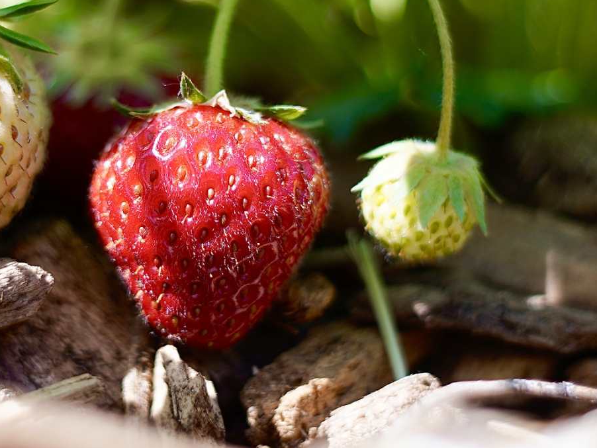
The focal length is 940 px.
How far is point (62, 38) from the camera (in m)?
0.149
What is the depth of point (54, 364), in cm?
10.5
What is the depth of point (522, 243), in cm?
13.3
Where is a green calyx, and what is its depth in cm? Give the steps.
Location: (215, 101)
Edges: (112, 101), (303, 110)
Size in the image = √((303 − 112)² + (110 − 101)²) = 191 px
True size ≈ 2.4 cm
Depth = focal length × true size / size in the image = 940 × 2.4 / 191 = 11.8 cm
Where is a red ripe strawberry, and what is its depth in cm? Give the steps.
Location: (208, 216)
Edges: (173, 337), (238, 110)
Size in the image = √((238 − 173)² + (337 − 110)²) = 236 px
True size ≈ 2.8 cm
Depth = focal length × true size / size in the image = 940 × 2.8 / 236 = 11.2 cm
